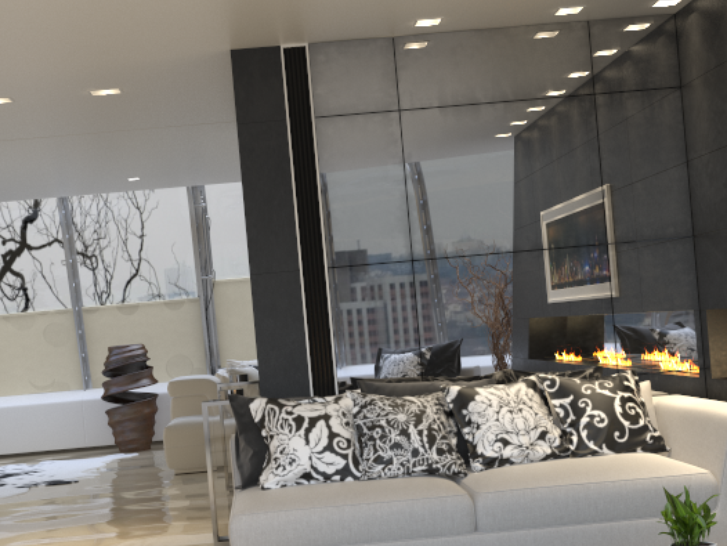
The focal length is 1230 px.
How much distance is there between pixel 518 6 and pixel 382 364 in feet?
7.00

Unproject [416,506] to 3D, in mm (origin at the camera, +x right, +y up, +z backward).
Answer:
(249, -1097, -5731)

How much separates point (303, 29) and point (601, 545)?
3.19 metres

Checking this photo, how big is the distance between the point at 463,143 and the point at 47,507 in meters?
4.68

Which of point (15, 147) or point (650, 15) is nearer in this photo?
point (650, 15)

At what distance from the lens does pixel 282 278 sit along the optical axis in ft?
23.4

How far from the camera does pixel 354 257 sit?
282 inches

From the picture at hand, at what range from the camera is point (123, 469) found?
12.0m

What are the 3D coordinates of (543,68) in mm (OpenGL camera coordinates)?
(1045, 1187, -7300)

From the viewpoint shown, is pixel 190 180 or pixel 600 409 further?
pixel 190 180

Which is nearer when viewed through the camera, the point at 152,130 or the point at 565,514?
the point at 565,514

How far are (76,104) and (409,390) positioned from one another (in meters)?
3.25

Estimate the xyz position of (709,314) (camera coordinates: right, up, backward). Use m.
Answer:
(1.99, -0.24, -7.21)

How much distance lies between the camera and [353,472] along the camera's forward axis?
20.4 feet

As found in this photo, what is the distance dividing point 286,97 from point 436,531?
277 centimetres

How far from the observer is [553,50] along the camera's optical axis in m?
7.31

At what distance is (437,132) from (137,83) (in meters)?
2.00

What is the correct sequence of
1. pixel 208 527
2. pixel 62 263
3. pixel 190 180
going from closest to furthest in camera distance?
pixel 208 527
pixel 190 180
pixel 62 263

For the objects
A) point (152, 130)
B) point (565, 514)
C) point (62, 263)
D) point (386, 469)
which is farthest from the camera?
point (62, 263)

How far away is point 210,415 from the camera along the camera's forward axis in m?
7.15

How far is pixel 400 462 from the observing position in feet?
20.4

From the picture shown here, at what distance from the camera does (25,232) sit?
14.5 m

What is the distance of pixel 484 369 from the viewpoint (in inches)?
283
